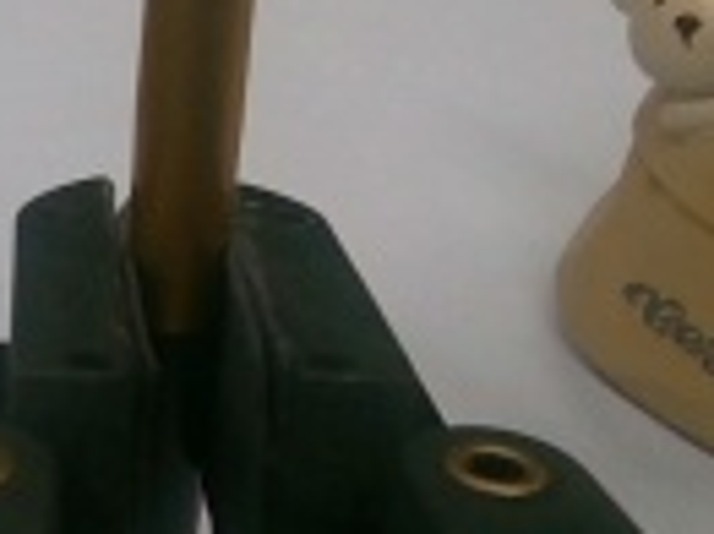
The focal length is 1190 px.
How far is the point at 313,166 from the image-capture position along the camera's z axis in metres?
0.341

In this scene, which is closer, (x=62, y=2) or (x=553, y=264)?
(x=553, y=264)

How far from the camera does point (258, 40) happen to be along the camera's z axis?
0.380m

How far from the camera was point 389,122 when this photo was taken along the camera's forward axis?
0.356 m

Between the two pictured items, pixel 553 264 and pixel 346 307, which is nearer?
pixel 346 307

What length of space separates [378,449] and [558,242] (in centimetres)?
25.3

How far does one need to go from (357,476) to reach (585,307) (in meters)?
0.211

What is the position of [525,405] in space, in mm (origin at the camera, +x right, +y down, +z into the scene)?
(36, 32, 290)

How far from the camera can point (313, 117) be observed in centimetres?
35.7

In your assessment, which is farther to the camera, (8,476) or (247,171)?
(247,171)

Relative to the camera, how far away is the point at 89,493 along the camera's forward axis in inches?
3.00

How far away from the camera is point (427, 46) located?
383 mm

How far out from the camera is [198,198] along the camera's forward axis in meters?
0.093

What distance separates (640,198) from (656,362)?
0.121ft

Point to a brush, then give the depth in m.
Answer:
(198, 79), 0.088 m

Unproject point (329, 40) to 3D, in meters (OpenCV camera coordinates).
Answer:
(-0.010, -0.071, 0.382)

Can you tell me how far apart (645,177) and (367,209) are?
9.1cm

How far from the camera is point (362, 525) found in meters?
0.080
